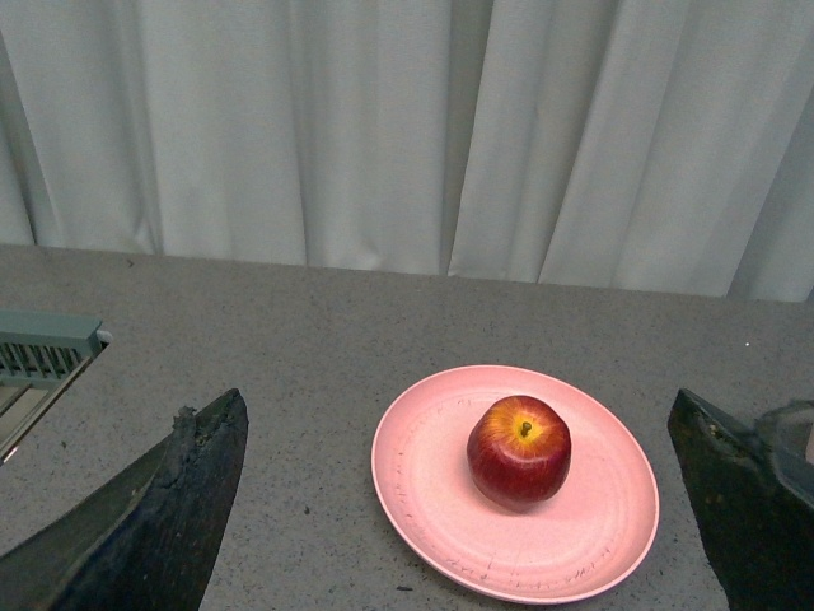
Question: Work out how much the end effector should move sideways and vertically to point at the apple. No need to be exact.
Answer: Right by 7 cm, then down by 20 cm

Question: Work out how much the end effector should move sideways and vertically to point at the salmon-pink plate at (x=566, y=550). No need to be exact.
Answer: Right by 11 cm, then down by 27 cm

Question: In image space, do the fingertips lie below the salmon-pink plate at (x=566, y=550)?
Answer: No

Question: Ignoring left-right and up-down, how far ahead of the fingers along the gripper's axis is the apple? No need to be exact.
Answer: 19 cm

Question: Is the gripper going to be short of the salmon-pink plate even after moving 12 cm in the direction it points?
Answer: Yes

